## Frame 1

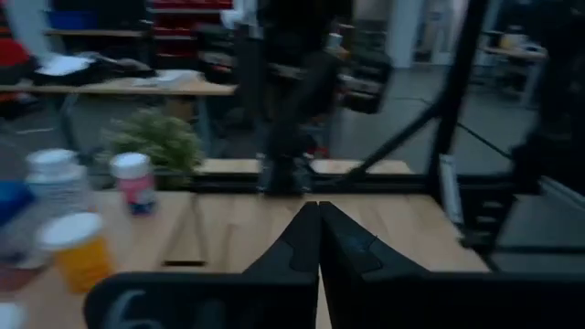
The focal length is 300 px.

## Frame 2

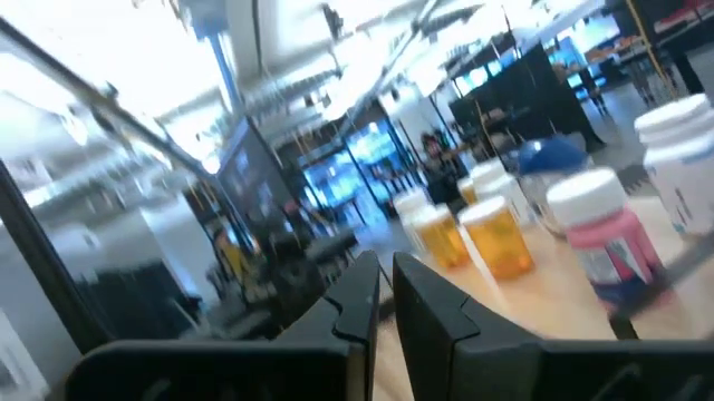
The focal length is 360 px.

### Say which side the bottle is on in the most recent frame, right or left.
right

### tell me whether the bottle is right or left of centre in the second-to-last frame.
left

